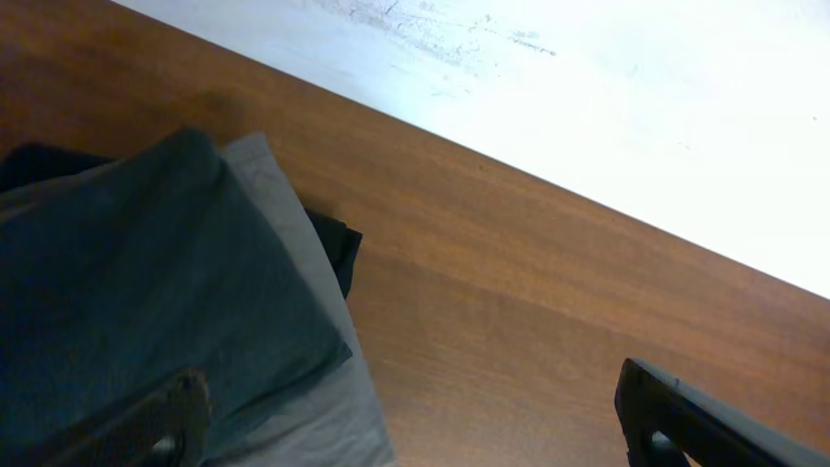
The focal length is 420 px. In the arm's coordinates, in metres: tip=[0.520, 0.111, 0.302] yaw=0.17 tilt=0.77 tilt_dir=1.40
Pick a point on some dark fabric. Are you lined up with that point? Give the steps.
Dark fabric: pixel (153, 287)
Going straight down, the gripper lands at: (318, 355)
Gap right in the image ≈ -0.100 m
Gap up in the image ≈ 0.038 m
Image right, in the arm's axes = (cos(yaw), sin(yaw)) = (cos(0.17), sin(0.17)) = (0.986, 0.169)
Image up, in the arm's axes = (-sin(yaw), cos(yaw)) = (-0.169, 0.986)
Move = gap right × image right + gap up × image up = -0.100 × (0.986, 0.169) + 0.038 × (-0.169, 0.986) = (-0.105, 0.021) m
Goal = tip + move = (0.520, 0.111) + (-0.105, 0.021) = (0.415, 0.132) m
Length of the move = √((-0.105)² + 0.021²) = 0.107 m
Lined up (within 0.02 m)? 0.107 ≥ 0.02, so no
